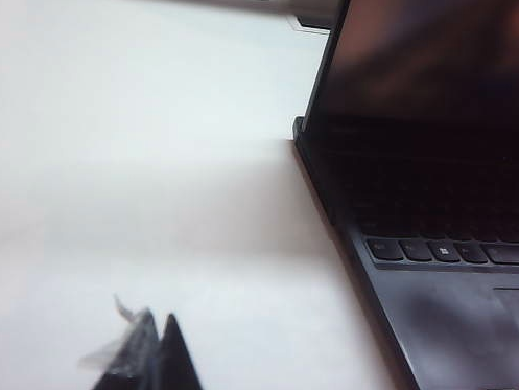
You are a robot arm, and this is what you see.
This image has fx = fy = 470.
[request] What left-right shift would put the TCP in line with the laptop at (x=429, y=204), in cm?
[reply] The left/right displacement of the laptop at (x=429, y=204) relative to the tool tip is 16.7 centimeters right.
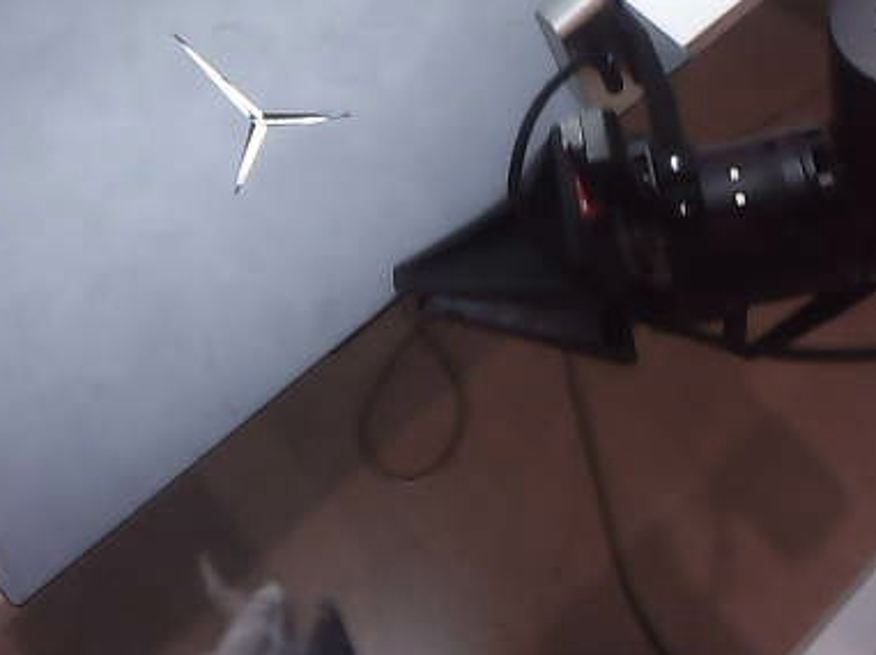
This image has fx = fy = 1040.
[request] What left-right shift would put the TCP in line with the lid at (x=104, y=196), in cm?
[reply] The left/right displacement of the lid at (x=104, y=196) relative to the tool tip is 10.8 centimeters left.
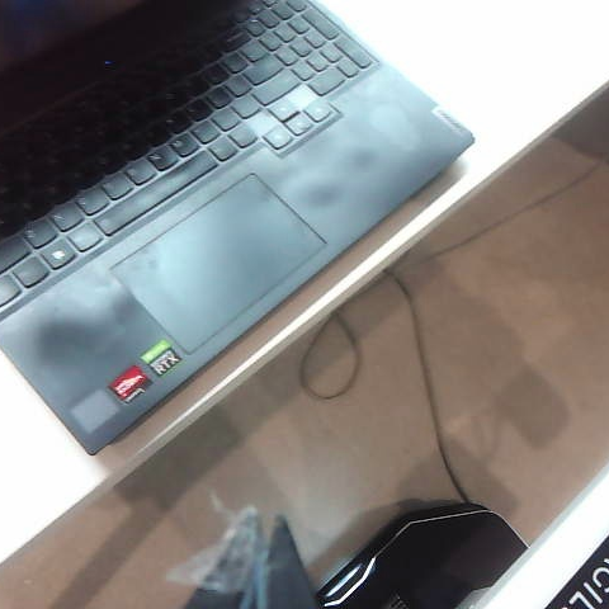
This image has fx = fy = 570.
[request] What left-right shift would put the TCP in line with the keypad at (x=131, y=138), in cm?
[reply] The left/right displacement of the keypad at (x=131, y=138) relative to the tool tip is 12.5 centimeters left.
